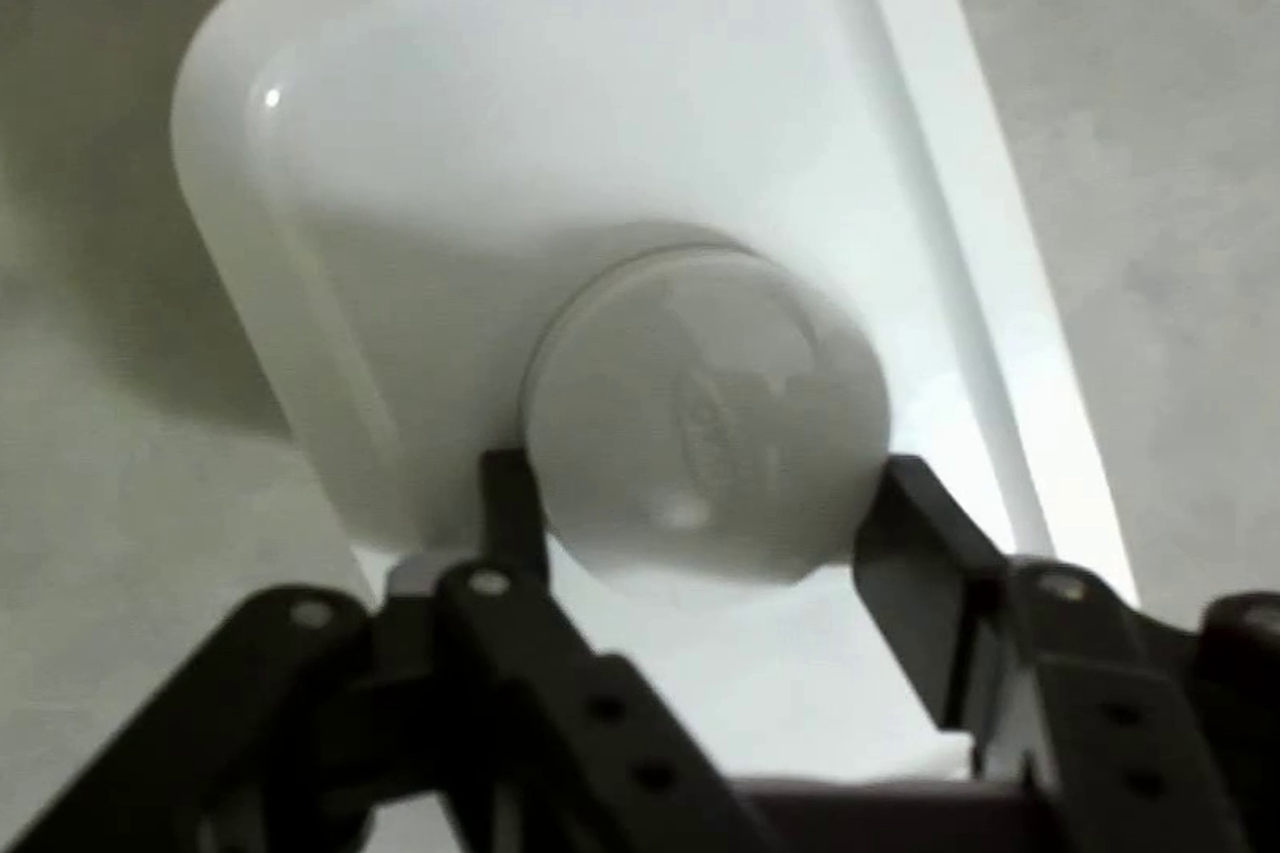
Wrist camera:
the small round white plastic button how wide
Answer in millimetres.
51

If you stretched a string from the flat white plastic lid @ (577, 102) straight to the small round white plastic button @ (707, 404), how long would it be? Answer in millimetres.
44

